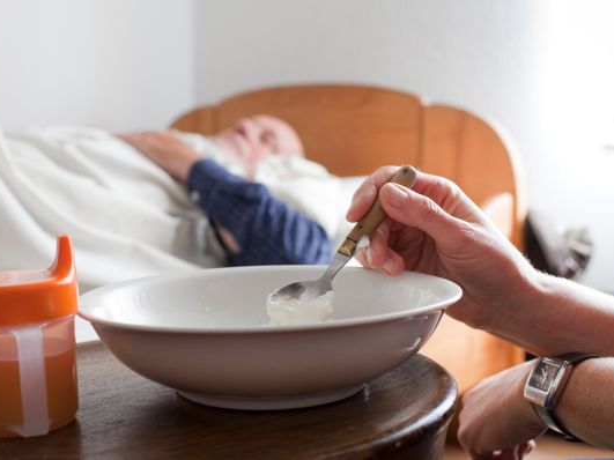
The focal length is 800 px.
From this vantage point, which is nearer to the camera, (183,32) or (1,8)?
(1,8)

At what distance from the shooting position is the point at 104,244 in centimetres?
115

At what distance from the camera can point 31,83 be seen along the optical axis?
183 centimetres

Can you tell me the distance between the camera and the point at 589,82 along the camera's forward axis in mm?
1824

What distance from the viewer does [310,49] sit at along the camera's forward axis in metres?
2.16

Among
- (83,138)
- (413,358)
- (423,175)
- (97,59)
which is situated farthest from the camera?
(97,59)

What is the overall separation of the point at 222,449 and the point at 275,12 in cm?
191

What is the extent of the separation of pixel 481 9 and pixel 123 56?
0.94 meters

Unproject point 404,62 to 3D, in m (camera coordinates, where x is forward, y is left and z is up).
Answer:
(2.01, -0.24, 0.42)

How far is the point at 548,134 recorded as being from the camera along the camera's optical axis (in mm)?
1879

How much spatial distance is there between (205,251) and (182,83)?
3.61 feet

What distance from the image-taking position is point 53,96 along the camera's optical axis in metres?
1.90

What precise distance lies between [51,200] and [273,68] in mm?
1189

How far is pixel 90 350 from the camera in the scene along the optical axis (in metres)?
0.63

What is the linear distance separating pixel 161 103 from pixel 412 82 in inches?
29.5

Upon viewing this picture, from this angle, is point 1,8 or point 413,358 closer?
point 413,358

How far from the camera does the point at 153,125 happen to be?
230 centimetres

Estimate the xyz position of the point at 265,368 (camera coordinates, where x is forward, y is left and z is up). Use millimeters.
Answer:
(449, 23, -77)

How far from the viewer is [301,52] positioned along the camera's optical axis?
2185 millimetres

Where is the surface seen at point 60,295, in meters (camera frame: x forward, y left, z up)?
(0.45, 0.14, -0.04)

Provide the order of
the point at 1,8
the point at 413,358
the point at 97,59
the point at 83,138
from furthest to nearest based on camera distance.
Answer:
the point at 97,59 > the point at 1,8 > the point at 83,138 > the point at 413,358

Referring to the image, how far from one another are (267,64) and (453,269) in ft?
5.38
